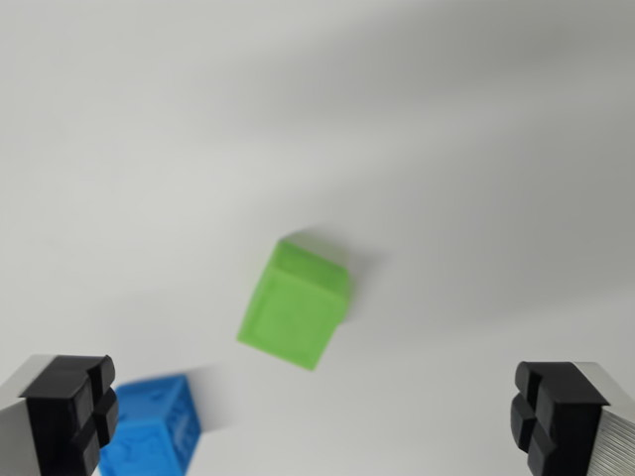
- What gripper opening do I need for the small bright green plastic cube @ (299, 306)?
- roughly 5.5 cm
